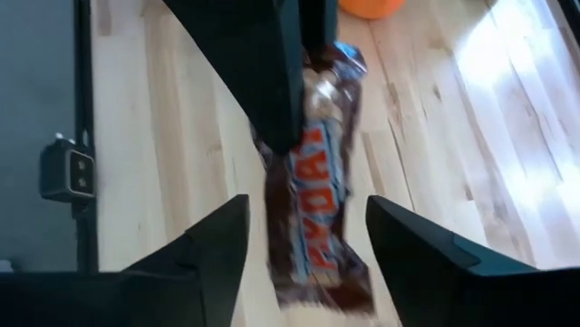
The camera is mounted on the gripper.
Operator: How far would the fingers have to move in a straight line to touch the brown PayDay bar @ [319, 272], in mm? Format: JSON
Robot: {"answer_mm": 23}
